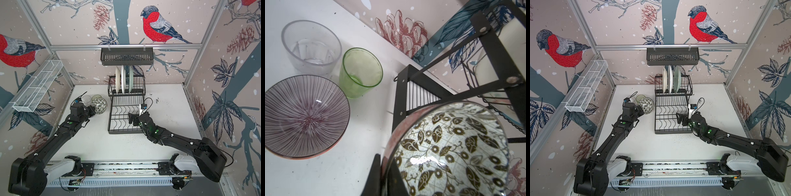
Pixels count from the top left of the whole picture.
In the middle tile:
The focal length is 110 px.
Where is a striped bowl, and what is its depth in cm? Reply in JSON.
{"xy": [300, 116], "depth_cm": 18.4}
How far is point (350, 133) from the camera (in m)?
0.244
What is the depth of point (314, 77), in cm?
18.0
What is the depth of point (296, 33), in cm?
18.3
